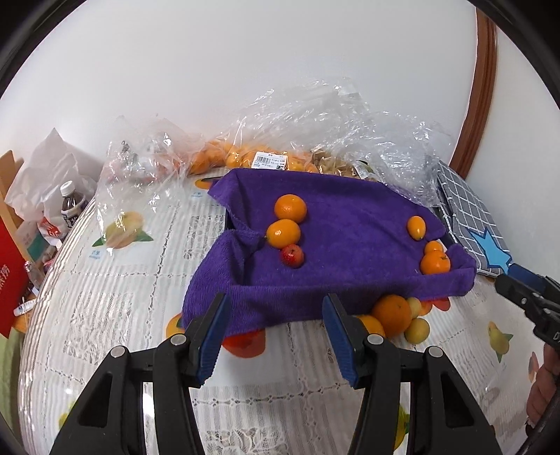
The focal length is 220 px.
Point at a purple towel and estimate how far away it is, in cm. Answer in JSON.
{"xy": [335, 224], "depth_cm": 28.3}
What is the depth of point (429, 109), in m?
0.399
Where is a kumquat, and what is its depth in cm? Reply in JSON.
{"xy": [416, 228], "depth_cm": 27.6}
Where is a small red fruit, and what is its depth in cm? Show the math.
Location: (292, 256)
Endpoints: (286, 246), (299, 267)
Apparent size = √((299 − 286)² + (267 − 246)²) = 25 px
Real size ≈ 2.4 cm
Depth = focal length × real size ÷ apparent size = 220 × 2.4 ÷ 25 = 21.1 cm
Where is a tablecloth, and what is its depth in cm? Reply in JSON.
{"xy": [139, 315], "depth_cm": 15.7}
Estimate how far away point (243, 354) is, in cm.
15.2
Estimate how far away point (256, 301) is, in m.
0.156
